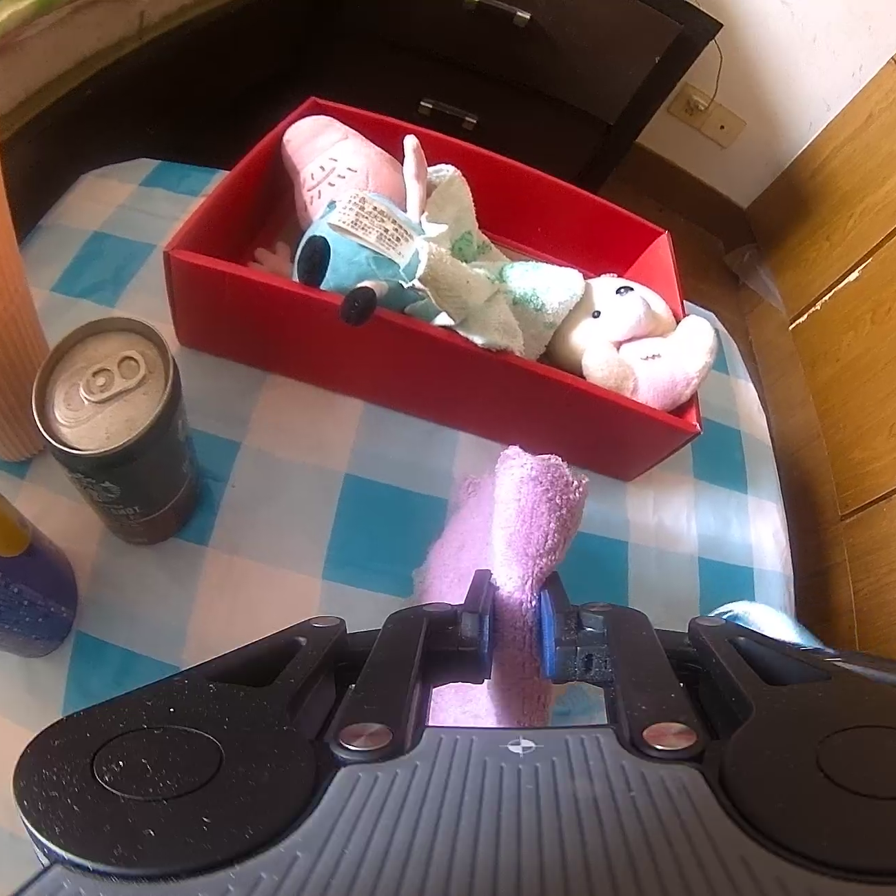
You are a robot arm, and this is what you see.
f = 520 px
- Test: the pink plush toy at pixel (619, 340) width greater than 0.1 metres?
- No.
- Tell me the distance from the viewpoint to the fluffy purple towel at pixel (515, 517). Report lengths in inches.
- It's about 5.7 inches away.
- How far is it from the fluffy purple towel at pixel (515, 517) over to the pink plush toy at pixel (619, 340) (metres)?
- Roughly 0.153 metres.
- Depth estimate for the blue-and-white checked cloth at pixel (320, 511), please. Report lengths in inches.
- Around 9.1 inches.
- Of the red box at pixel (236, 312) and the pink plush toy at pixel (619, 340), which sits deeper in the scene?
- The pink plush toy, I'd say.
